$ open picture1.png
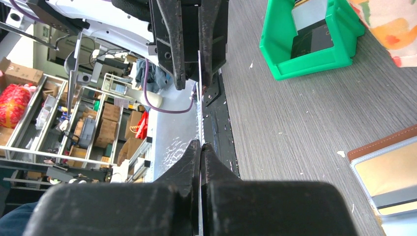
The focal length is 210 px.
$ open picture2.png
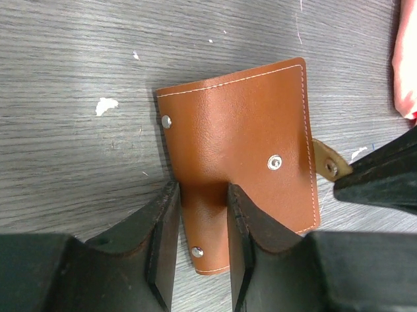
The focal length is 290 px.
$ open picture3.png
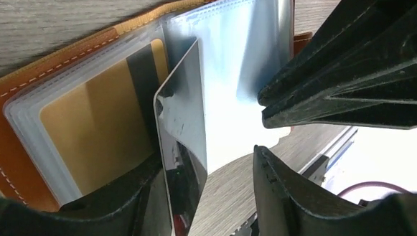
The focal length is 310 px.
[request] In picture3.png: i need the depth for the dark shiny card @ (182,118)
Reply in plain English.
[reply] 0.130 meters, roughly.
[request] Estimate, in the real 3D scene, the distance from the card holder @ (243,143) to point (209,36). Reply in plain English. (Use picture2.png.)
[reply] They're about 0.062 meters apart.
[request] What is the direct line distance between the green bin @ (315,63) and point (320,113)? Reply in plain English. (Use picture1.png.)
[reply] Straight line: 0.073 meters.
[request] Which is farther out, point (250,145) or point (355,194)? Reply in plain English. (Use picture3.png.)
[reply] It's point (355,194).
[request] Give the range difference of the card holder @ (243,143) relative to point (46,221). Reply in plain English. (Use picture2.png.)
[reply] Roughly 0.025 meters.
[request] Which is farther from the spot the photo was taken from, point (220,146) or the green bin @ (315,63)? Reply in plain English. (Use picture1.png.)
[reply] Point (220,146), I'd say.
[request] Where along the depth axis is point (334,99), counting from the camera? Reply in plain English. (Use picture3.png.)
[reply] About 0.141 meters.
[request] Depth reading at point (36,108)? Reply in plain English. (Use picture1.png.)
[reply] 3.584 meters or so.
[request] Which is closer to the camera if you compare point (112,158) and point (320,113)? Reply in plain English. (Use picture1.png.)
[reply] It looks like point (320,113) is nearer.
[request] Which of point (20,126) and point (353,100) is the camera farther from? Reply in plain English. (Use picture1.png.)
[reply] Point (20,126), I'd say.
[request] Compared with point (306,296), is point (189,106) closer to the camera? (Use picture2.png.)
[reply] No.
